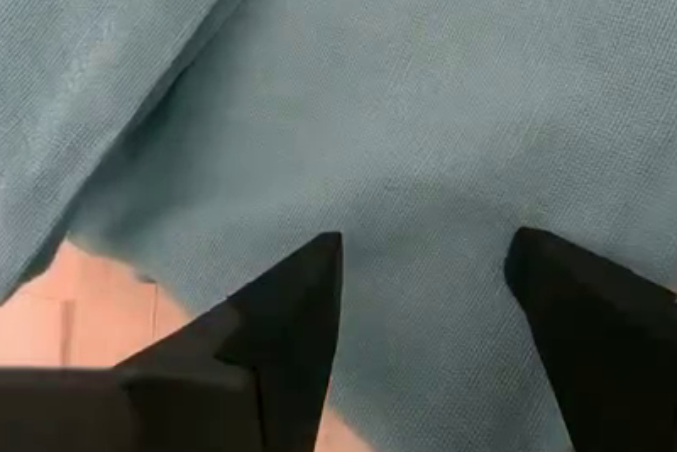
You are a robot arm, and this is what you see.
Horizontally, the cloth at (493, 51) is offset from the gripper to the right.
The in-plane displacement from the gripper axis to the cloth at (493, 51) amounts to 0.011m right and 0.038m up.
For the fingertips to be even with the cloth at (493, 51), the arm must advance 0.015m.
